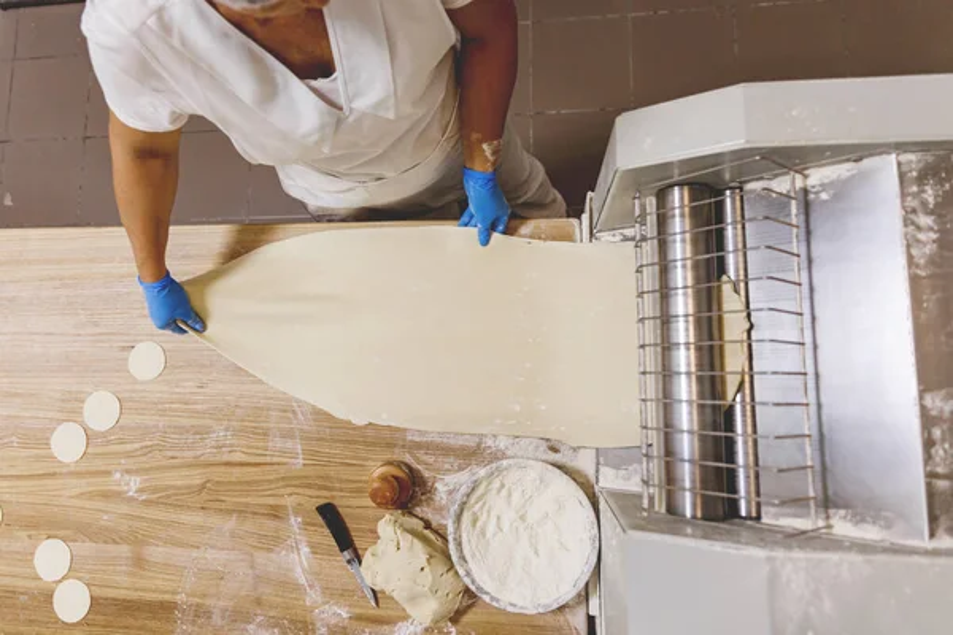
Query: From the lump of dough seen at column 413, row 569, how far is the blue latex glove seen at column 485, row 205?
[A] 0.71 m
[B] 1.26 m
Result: A
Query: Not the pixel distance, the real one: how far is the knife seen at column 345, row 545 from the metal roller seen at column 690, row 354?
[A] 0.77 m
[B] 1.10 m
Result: A
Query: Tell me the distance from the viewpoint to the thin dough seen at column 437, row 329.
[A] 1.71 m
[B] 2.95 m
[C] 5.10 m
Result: A
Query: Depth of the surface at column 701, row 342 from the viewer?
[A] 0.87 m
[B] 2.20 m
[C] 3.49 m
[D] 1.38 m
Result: D
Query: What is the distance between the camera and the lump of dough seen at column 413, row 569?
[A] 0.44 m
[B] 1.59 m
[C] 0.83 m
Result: B
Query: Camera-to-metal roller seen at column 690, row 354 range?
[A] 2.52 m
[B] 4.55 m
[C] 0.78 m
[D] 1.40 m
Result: D
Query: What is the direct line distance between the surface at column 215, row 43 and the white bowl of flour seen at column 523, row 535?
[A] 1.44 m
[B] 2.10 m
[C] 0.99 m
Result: C
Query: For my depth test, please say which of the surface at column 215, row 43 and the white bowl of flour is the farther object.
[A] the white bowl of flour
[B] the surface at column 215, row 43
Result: A
